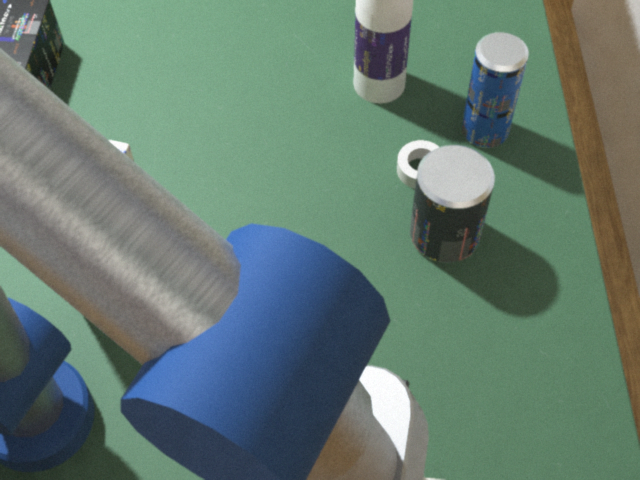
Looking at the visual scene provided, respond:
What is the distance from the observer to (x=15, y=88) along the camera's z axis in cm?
37.7

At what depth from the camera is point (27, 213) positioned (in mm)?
368

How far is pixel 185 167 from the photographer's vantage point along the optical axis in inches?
42.09

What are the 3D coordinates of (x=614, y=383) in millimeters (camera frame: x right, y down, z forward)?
(283, 138, 930)

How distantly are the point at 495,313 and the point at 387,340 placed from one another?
0.371ft

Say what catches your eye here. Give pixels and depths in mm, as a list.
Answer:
- can [450, 202]: 910 mm

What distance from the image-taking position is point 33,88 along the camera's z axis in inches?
15.08

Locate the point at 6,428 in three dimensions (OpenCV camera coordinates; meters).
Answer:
(-0.253, 0.152, 0.781)

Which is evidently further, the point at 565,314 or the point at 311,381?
the point at 565,314

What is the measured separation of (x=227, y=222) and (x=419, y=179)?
22.3 cm

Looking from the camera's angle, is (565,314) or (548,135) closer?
(565,314)

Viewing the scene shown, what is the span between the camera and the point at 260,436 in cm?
35.3

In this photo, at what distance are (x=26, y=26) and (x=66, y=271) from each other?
2.578 ft

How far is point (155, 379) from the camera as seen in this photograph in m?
0.36

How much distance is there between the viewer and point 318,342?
0.37 metres

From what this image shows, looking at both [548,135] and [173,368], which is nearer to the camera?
[173,368]

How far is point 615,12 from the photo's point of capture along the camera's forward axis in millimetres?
1809

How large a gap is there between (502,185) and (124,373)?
0.45 meters
